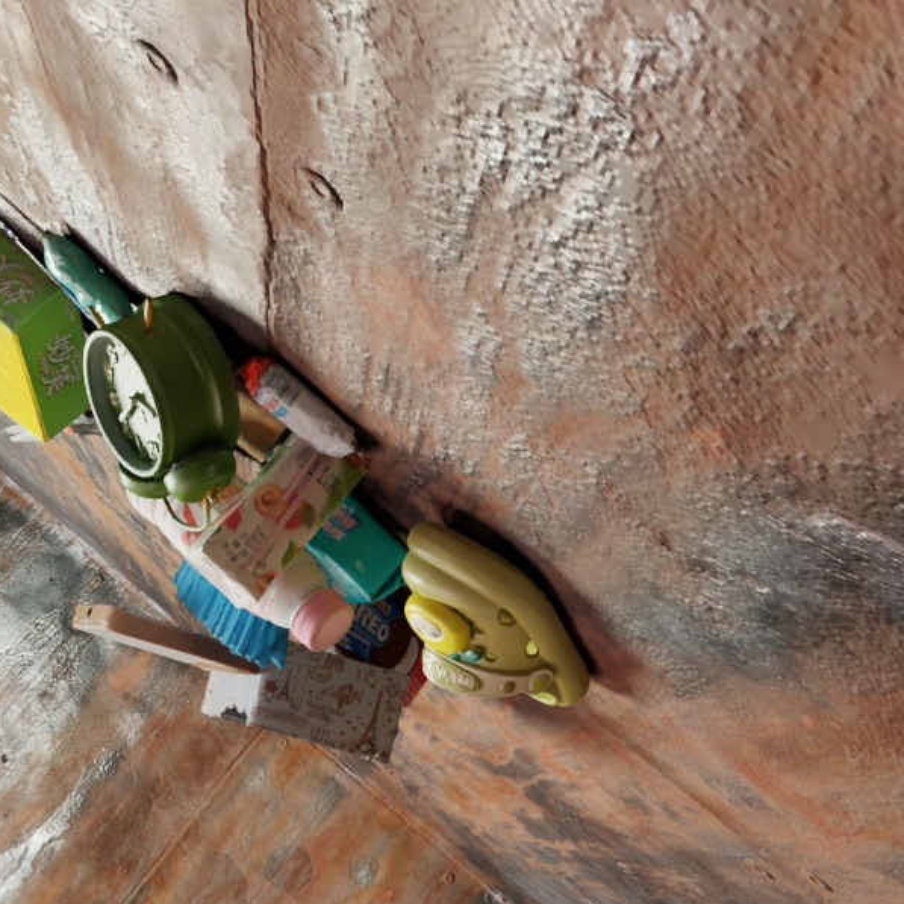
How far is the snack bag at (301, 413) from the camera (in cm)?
85.6
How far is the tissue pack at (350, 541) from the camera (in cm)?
100.8
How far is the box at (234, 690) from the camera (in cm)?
116.5
